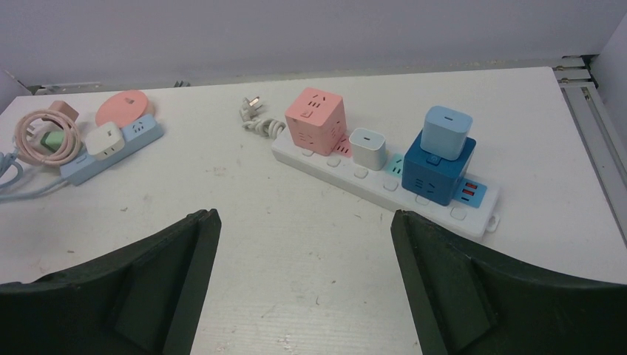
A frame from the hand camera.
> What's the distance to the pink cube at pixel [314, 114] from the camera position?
16.2 in
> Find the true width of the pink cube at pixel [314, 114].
3.4 in
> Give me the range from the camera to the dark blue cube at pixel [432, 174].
13.5 in
